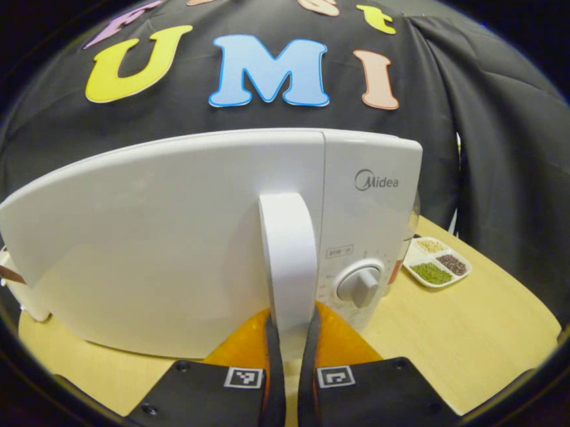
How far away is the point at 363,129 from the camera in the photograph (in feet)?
2.156

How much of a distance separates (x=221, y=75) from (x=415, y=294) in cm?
78.1

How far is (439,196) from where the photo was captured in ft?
2.508

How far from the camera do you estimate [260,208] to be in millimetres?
102

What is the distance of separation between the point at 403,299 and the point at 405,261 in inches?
3.96

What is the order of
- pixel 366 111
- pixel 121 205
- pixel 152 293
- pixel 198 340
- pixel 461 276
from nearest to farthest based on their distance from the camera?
pixel 121 205, pixel 152 293, pixel 198 340, pixel 461 276, pixel 366 111

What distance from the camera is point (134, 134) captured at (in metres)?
0.457

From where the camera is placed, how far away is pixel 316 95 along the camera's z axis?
0.581 metres

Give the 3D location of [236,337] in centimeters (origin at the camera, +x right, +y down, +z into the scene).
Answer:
(-2.7, 7.6, 9.3)

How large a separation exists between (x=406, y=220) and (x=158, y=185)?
162mm

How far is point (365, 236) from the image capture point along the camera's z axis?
13.2 centimetres

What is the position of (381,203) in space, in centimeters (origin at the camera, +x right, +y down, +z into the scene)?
(6.1, -0.8, 12.3)

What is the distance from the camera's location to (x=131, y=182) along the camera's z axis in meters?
0.086

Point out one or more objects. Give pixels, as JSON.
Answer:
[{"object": "table", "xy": [462, 336]}]

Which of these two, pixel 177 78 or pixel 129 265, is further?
pixel 177 78

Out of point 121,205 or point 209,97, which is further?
point 209,97

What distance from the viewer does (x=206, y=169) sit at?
94 mm

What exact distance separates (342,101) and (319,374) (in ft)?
2.525
